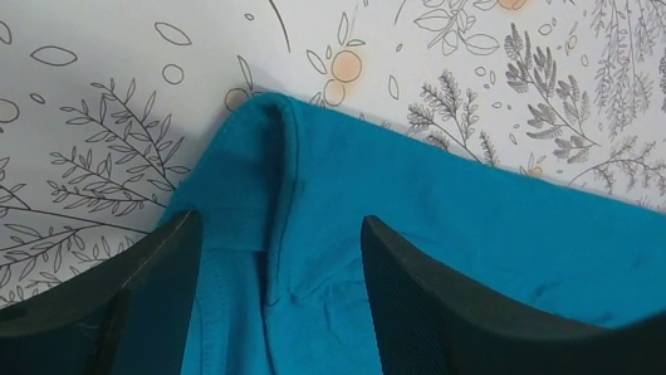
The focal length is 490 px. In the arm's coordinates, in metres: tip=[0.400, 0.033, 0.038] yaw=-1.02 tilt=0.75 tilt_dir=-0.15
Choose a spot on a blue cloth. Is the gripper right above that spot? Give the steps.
Blue cloth: pixel (287, 181)
Going straight down, the gripper lands at: (247, 201)
Error right in the picture ≈ 0.012 m
Error up in the picture ≈ 0.007 m
Picture right, in the arm's axes = (cos(yaw), sin(yaw)) = (cos(-1.02), sin(-1.02)) = (0.523, -0.852)
Picture up, in the arm's axes = (-sin(yaw), cos(yaw)) = (0.852, 0.523)
Move = error right × picture right + error up × picture up = 0.012 × (0.523, -0.852) + 0.007 × (0.852, 0.523) = (0.012, -0.007) m
Target = tip + move = (0.400, 0.033) + (0.012, -0.007) = (0.412, 0.026) m
Length of the move = √(0.012² + (-0.007)²) = 0.014 m
Lined up (within 0.02 m)? 0.014 < 0.02, so yes
